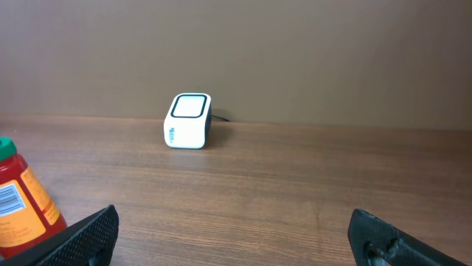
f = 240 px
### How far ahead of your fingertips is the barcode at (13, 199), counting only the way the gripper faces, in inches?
4.4

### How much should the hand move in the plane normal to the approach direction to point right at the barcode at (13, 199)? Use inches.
left by 8.6, down by 3.4

